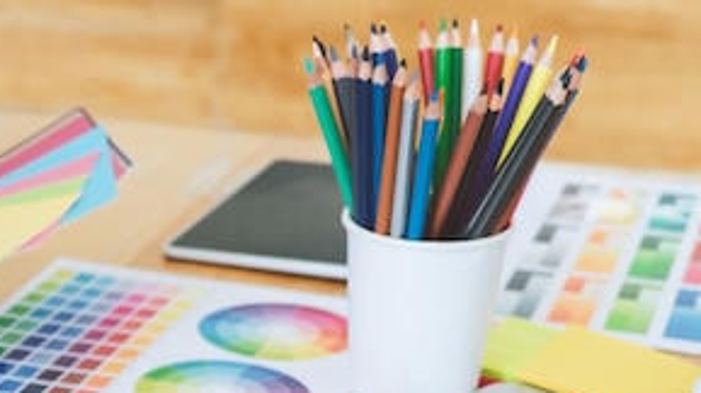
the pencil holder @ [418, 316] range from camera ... 1.21 meters.
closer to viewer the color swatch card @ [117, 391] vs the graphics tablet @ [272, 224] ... The color swatch card.
